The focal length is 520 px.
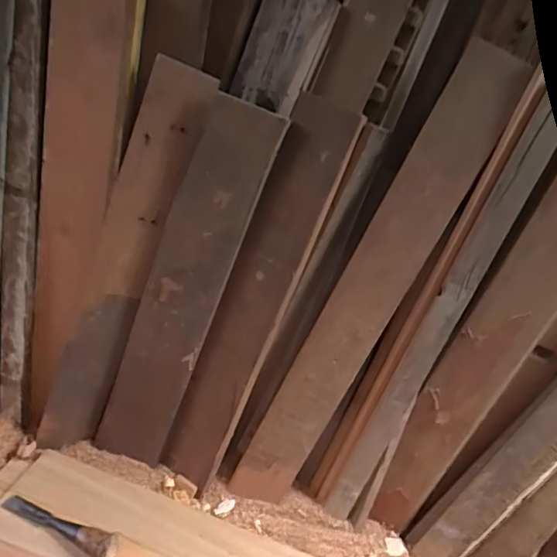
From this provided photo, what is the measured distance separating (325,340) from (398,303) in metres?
0.14

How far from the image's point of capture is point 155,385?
1.01 meters

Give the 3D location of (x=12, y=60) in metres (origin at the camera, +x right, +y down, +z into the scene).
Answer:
(-0.420, -0.344, 0.815)

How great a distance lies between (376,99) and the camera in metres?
0.82

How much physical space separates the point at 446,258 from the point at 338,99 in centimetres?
30.9

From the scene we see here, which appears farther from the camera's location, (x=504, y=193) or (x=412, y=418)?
(x=412, y=418)

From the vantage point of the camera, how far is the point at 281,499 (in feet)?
3.33

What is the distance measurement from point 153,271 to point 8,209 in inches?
10.87

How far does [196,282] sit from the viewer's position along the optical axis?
90.7 centimetres

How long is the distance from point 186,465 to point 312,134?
67.4cm

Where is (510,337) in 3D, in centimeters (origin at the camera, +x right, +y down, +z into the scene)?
(39.3, 10.0, 87.1)

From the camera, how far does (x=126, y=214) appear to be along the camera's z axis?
885mm

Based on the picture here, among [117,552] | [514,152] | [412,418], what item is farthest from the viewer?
[412,418]

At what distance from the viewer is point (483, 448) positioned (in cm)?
100.3

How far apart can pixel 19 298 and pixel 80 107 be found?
0.37 meters

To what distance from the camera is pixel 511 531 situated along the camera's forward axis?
100.4 centimetres

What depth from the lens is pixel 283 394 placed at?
3.117ft

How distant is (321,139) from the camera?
80.4 centimetres

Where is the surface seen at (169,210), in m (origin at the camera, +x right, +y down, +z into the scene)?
(-0.186, -0.115, 0.875)

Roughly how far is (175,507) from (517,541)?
664 millimetres

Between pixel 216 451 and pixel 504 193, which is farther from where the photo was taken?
pixel 216 451

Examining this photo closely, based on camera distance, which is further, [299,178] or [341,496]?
[341,496]

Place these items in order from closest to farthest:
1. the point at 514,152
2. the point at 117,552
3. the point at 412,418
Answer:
the point at 514,152, the point at 117,552, the point at 412,418
